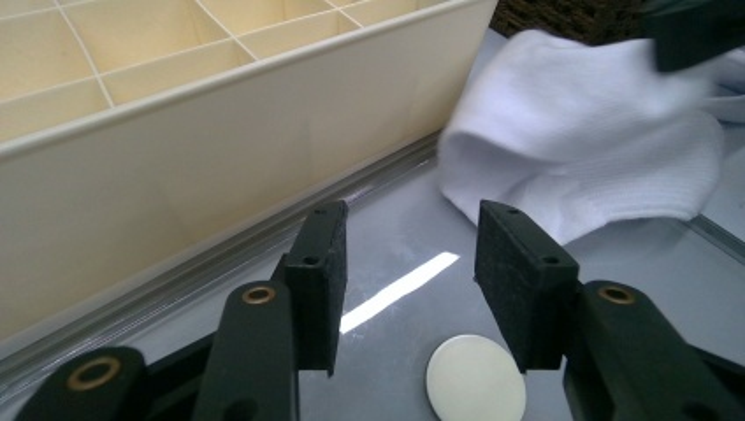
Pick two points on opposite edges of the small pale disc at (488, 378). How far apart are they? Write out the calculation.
True size ≈ 3.5 cm
Endpoints: (426, 378), (522, 378)
Apparent size = 522 - 426 = 96 px
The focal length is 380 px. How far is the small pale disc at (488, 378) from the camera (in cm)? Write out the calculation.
Depth = focal length · true size / apparent size = 380 · 3.5 / 96 = 13.9 cm
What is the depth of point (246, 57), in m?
0.169
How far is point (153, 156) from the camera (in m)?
0.115
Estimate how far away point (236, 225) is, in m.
0.164
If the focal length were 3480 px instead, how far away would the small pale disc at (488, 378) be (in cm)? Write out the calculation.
Depth = focal length · true size / apparent size = 3480 · 3.5 / 96 = 126.9 cm
